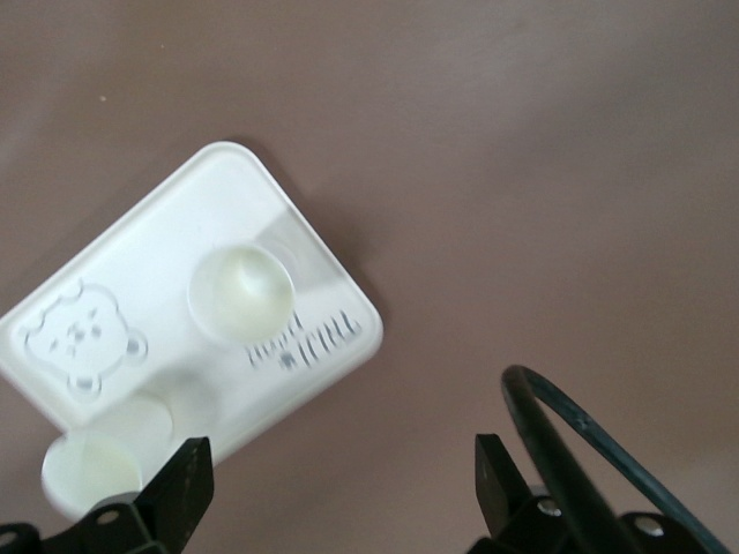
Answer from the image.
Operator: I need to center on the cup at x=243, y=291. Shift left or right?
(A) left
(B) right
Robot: (A) left
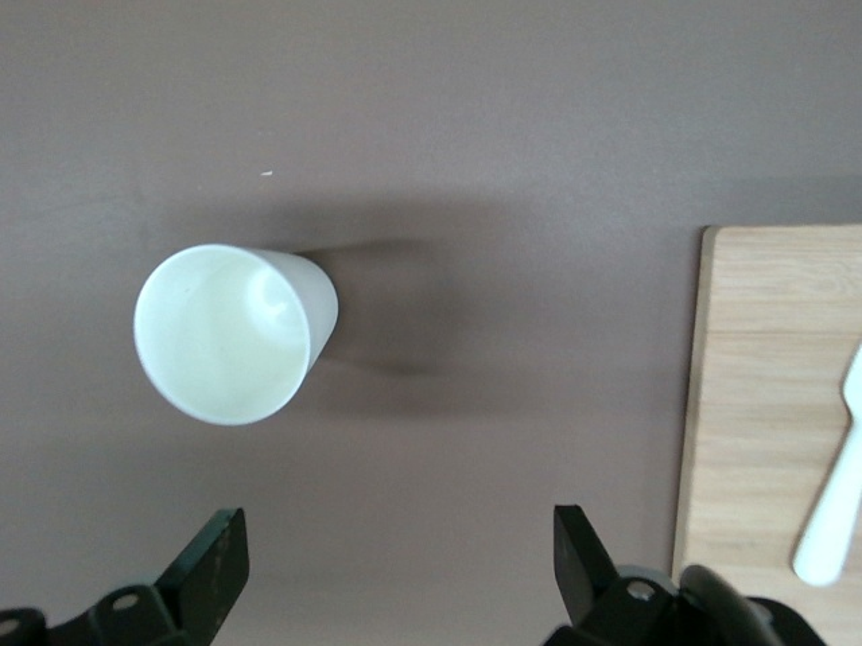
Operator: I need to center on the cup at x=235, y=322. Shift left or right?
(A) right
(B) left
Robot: (B) left
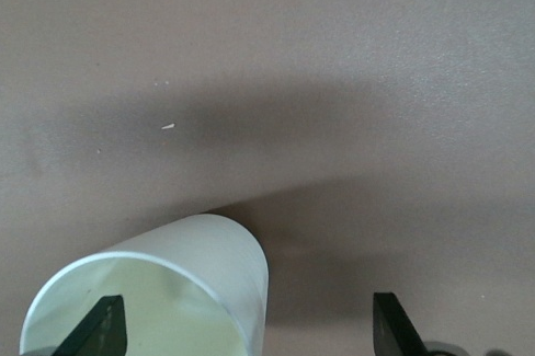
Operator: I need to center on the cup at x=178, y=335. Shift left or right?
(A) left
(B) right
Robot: (A) left
